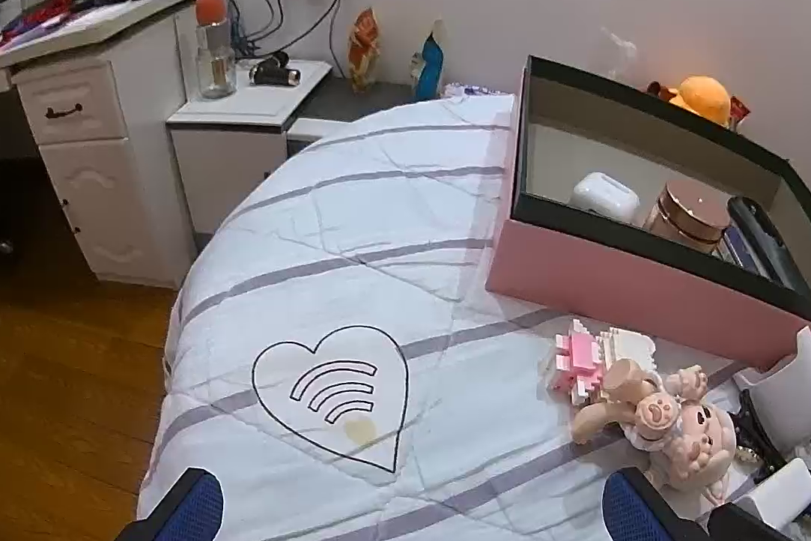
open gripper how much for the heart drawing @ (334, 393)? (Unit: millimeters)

roughly 66 millimeters

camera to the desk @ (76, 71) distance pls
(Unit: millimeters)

It's roughly 610 millimeters from the lens.

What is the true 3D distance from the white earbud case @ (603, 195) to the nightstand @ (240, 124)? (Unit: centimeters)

approx 85.9 centimeters

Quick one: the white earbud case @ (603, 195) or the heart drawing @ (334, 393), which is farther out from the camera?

The white earbud case lies farther out.

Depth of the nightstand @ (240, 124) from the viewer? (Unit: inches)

I'd say 34.2 inches.

